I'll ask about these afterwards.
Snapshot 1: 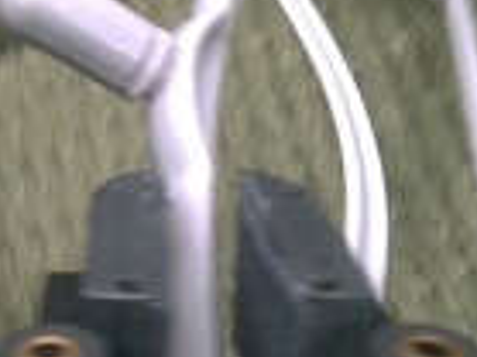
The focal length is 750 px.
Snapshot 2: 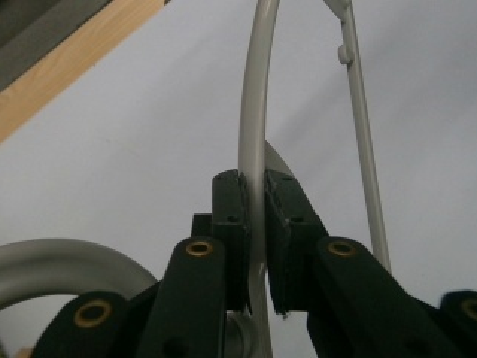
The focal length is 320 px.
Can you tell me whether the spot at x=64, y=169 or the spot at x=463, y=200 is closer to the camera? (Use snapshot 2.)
The spot at x=463, y=200

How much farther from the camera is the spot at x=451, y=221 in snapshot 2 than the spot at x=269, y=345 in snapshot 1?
7.0 inches

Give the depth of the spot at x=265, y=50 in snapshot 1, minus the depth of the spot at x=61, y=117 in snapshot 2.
-2.7 inches

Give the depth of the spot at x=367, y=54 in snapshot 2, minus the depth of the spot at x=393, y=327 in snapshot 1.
9.9 inches

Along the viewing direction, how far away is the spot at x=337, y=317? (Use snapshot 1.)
Roughly 3.1 inches

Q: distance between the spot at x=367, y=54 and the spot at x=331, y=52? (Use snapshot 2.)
Roughly 1.4 inches

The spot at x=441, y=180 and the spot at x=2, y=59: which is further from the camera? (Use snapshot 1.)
The spot at x=2, y=59

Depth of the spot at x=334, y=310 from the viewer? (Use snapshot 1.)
Roughly 3.1 inches

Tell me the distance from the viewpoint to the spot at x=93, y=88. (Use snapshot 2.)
Roughly 13.9 inches

